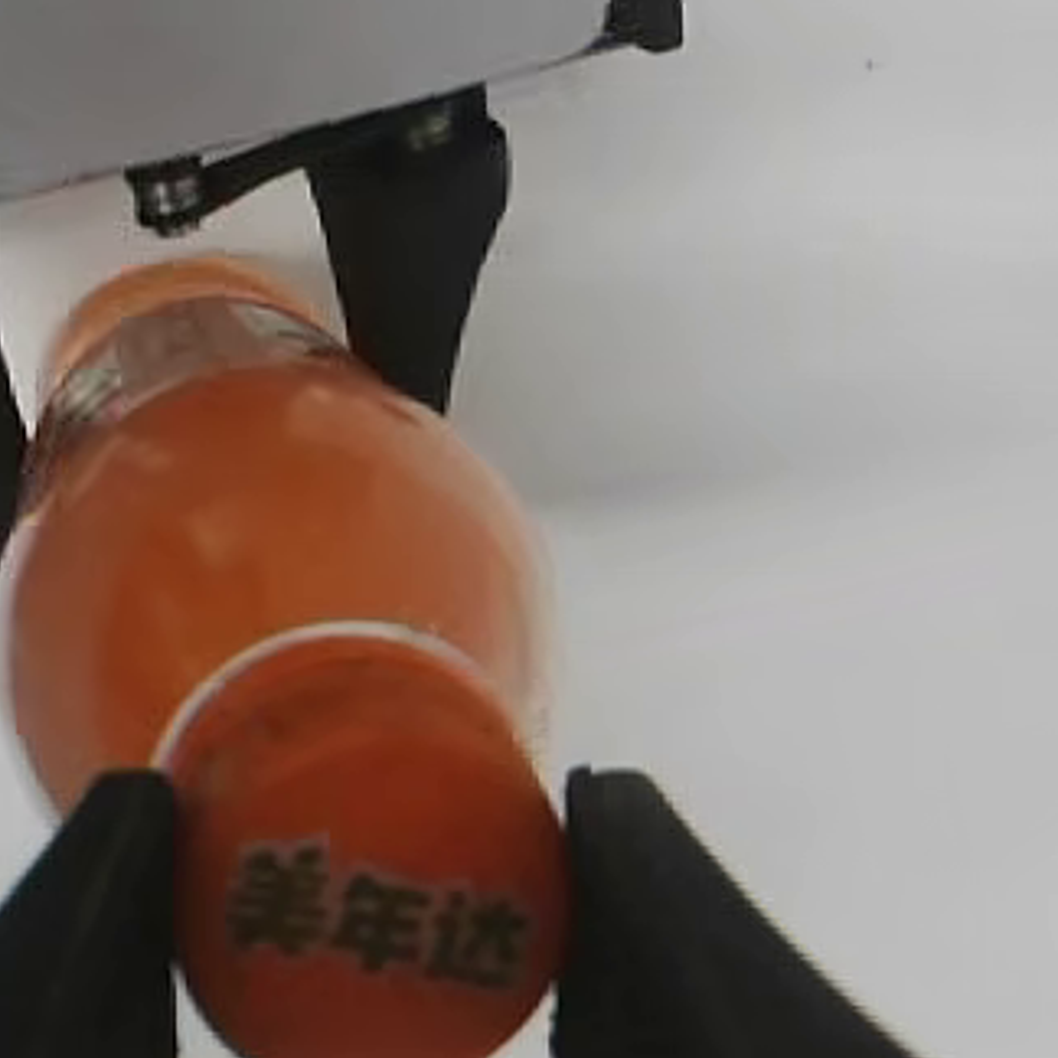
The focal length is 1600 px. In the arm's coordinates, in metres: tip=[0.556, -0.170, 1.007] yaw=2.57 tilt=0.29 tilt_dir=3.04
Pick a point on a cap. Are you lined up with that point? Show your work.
Cap: pixel (360, 909)
Going straight down, the gripper lands at: (374, 907)
Error right in the image ~ -0.004 m
Error up in the image ~ 0.007 m
Image right, in the arm's axes = (cos(yaw), sin(yaw)) = (cos(2.57), sin(2.57)) = (-0.841, 0.541)
Image up, in the arm's axes = (-sin(yaw), cos(yaw)) = (-0.541, -0.841)
Move = error right * image right + error up * image up = -0.004 * (-0.841, 0.541) + 0.007 * (-0.541, -0.841) = (0.000, -0.008) m
Target = tip + move = (0.556, -0.170) + (0.000, -0.008) = (0.556, -0.178) m
Length of the move = sqrt(0.000**2 + (-0.008)**2) = 0.008 m
Lined up (within 0.02 m)? 0.008 < 0.02, so yes
